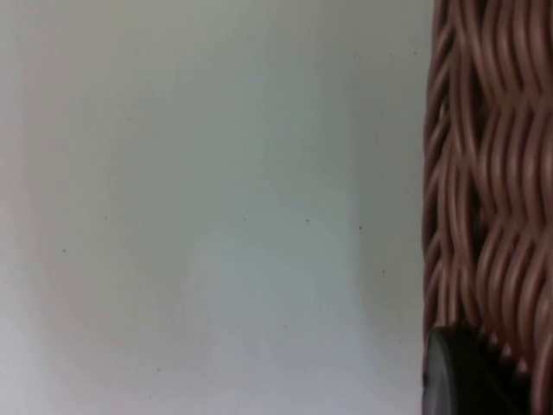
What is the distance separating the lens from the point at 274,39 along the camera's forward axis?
0.249m

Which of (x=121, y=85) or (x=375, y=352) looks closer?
(x=121, y=85)

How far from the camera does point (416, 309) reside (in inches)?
11.39

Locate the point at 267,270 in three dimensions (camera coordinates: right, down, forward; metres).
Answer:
(-0.006, 0.026, 0.255)

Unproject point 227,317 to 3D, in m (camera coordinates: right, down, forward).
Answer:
(-0.024, 0.047, 0.248)

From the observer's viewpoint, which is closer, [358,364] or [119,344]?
[119,344]

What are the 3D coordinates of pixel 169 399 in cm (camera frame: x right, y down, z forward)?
(-4.9, 8.2, 24.0)

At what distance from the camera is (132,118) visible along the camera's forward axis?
0.745 feet

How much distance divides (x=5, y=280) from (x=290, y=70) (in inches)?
6.06

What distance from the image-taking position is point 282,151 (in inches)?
10.00

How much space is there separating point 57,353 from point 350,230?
14.6cm

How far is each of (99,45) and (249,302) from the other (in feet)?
0.427

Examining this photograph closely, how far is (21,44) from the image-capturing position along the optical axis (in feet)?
0.688

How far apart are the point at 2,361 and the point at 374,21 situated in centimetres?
23.0

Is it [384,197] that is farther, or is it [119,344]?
[384,197]

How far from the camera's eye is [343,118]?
266 mm

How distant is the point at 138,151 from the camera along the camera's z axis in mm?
229

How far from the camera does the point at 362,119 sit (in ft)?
0.887

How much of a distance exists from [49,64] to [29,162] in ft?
0.132

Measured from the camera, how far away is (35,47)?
8.33 inches
